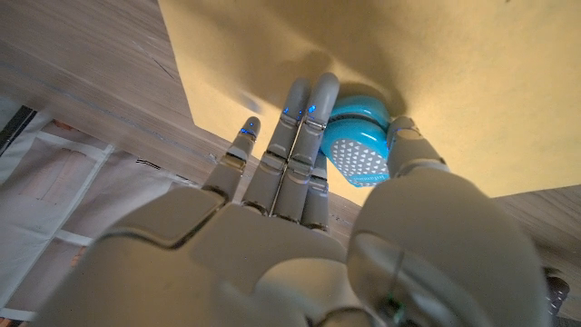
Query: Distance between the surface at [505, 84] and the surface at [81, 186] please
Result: 79.3 centimeters.
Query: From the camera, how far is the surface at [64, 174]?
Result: 52.5 centimeters.
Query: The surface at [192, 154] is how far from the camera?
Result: 38.2 centimeters.
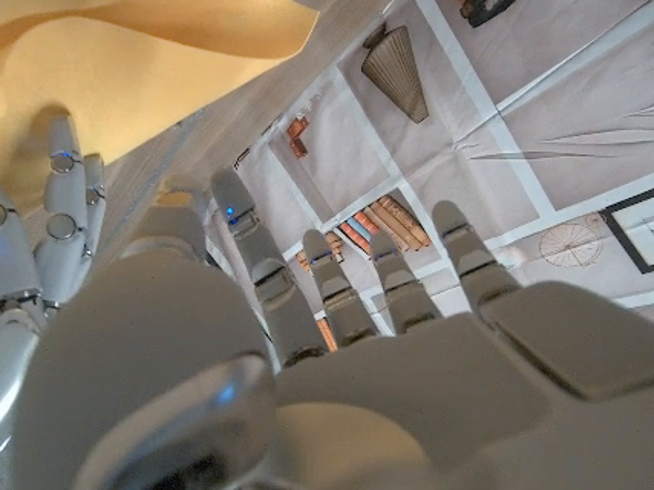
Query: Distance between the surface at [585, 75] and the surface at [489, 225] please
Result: 19.9 centimeters.
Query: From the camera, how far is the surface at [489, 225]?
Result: 54.5 centimeters.
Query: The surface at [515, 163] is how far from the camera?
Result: 49.1 centimeters.
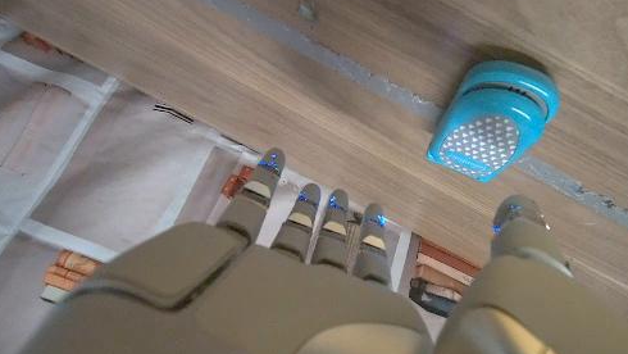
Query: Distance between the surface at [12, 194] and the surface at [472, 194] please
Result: 60.4 centimeters.
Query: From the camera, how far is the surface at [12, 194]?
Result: 44.6 centimeters.
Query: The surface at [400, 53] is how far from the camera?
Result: 18.4 centimeters.
